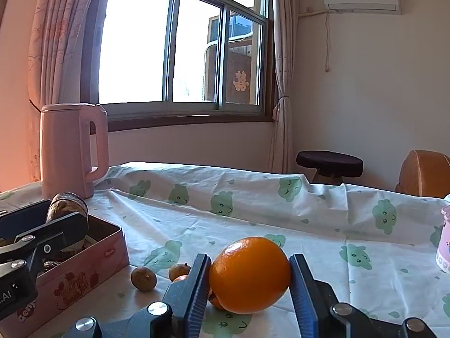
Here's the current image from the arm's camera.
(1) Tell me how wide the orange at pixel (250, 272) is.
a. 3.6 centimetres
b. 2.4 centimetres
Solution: a
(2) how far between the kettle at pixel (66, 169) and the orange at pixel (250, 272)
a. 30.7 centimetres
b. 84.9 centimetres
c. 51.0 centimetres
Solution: c
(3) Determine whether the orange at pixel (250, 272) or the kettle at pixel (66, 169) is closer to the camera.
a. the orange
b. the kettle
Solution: a
